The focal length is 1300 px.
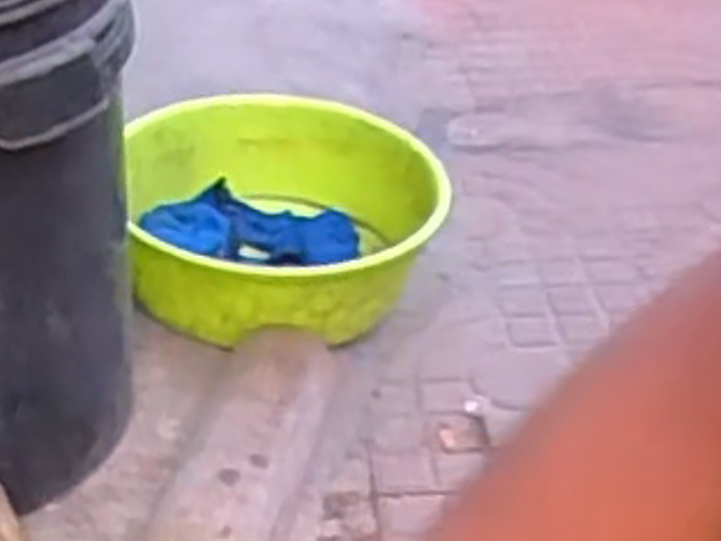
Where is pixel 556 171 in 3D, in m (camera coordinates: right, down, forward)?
(0.240, -0.122, 1.639)

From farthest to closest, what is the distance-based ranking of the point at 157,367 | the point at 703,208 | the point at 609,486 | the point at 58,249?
the point at 703,208 → the point at 157,367 → the point at 58,249 → the point at 609,486

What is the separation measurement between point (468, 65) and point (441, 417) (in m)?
0.861

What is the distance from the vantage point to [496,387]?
1.210 metres

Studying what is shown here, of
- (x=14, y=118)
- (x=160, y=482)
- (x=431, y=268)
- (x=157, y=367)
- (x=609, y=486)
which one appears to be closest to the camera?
(x=609, y=486)

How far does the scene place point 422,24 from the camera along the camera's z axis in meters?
2.059

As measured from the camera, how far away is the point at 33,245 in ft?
2.852

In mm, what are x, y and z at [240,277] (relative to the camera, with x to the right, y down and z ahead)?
(-102, 6, 1102)

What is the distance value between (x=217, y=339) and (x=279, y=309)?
83 mm

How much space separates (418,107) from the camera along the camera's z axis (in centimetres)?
177.3

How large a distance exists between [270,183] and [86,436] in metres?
0.472

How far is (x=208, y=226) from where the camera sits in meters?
1.325

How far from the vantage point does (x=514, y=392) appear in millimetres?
1204

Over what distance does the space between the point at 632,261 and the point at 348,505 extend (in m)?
0.498

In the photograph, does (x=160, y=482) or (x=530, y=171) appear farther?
(x=530, y=171)

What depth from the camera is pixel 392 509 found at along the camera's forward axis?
42.47 inches

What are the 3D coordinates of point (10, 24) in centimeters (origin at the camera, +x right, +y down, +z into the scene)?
(-21.1, -14.9, 77.1)

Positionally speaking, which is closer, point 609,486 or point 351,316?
point 609,486

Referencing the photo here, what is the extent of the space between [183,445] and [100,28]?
387mm

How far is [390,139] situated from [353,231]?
10.4 centimetres

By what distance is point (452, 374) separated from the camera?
49.77 inches

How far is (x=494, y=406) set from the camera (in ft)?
3.905
